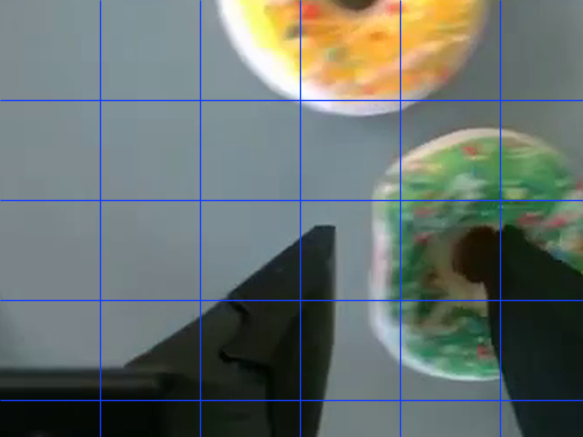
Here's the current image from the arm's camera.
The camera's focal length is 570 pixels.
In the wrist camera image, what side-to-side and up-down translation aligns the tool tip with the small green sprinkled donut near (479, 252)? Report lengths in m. Correction is 0.011 metres to the right and 0.003 metres up.
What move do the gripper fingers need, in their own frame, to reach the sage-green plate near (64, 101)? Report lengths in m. Estimate: 0.078 metres to the left, 0.024 metres up and 0.028 metres forward.
